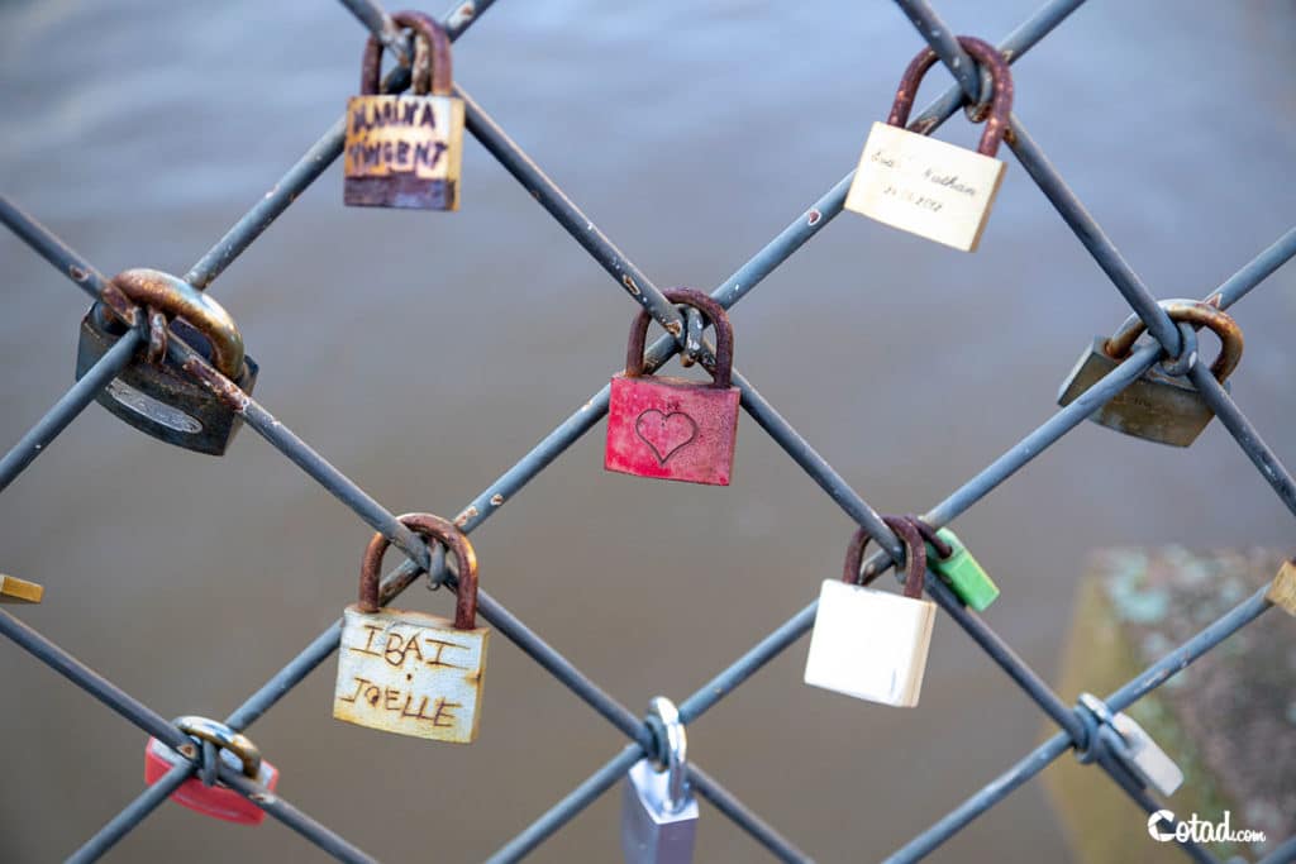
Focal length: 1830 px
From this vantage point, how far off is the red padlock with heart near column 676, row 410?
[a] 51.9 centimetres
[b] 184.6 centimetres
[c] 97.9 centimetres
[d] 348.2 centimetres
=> [a]
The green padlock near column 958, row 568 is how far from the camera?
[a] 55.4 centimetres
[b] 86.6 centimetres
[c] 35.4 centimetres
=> [a]
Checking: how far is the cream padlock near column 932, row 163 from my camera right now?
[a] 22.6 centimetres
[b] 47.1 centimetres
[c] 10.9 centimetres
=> [b]
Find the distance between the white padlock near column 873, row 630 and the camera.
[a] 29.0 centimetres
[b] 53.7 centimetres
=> [b]
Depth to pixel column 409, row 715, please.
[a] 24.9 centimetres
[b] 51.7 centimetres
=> [b]
